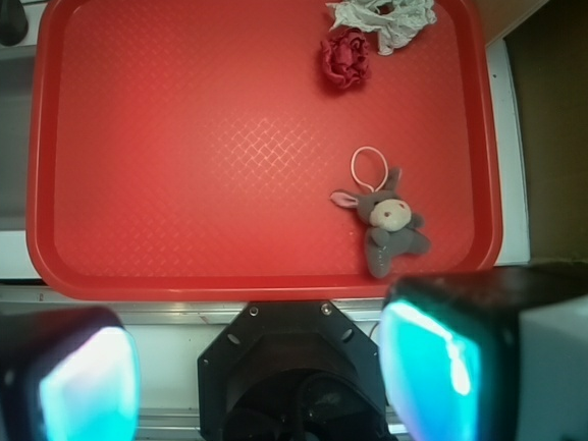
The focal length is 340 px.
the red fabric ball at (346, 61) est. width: 3.8 cm
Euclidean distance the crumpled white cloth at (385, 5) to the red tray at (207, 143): 19.9 cm
